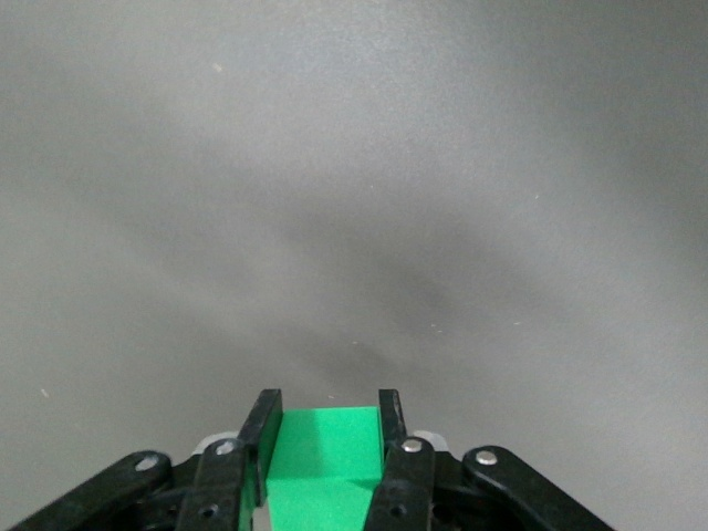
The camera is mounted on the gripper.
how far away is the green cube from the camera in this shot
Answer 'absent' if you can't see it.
13.2 cm
